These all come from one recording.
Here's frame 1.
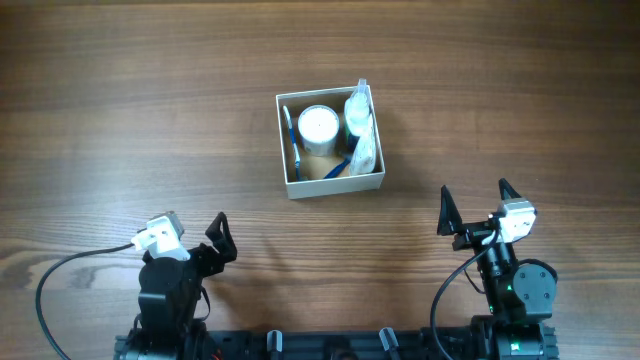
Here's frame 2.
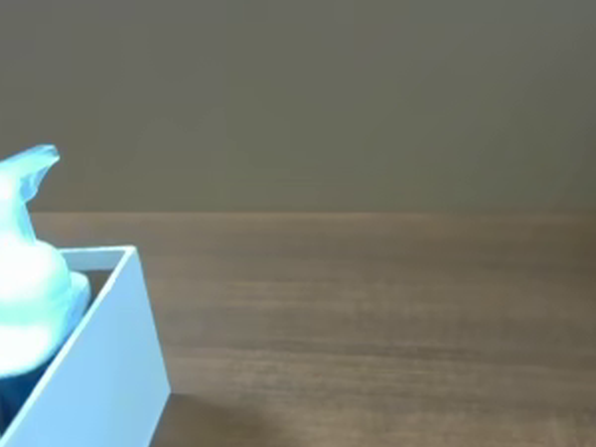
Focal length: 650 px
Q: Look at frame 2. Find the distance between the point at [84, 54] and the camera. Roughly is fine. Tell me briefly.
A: About 62cm.
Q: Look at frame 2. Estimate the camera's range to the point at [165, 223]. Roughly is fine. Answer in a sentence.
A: Its depth is about 65cm.
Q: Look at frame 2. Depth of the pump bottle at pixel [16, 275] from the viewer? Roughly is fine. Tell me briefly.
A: 29cm from the camera.
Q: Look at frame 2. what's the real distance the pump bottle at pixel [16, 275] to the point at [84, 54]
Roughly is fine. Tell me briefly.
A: approx 38cm
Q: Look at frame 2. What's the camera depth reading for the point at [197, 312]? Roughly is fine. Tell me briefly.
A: About 49cm from the camera.
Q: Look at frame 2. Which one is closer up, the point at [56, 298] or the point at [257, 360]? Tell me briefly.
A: the point at [56, 298]
